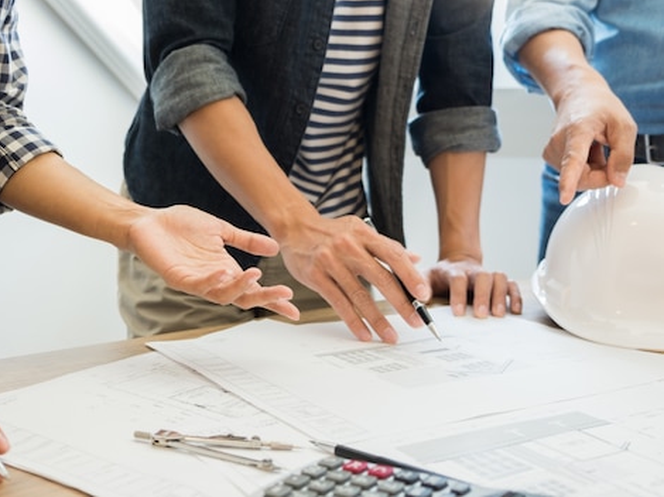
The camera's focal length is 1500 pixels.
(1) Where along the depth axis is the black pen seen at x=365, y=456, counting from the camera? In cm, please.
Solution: 138.0 centimetres.
